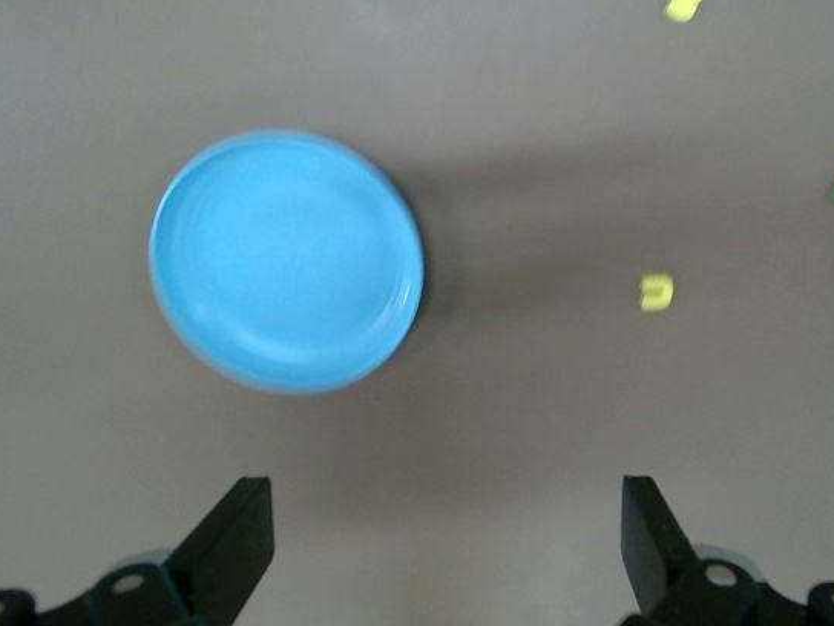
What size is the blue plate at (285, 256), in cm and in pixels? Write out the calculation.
Physical size ≈ 19.6 cm
Edges: (161, 204), (413, 318)
Size in the image = √((413 − 161)² + (318 − 204)²) = 277 px
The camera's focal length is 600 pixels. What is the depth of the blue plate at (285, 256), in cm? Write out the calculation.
Distance = focal length × physical size ÷ size in the image = 600 × 19.6 ÷ 277 = 42.5 cm
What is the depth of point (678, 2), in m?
0.406
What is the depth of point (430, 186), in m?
0.444
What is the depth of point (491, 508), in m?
0.536
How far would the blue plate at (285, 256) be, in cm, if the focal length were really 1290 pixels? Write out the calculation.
Distance = focal length × physical size ÷ size in the image = 1290 × 19.6 ÷ 277 = 91.3 cm
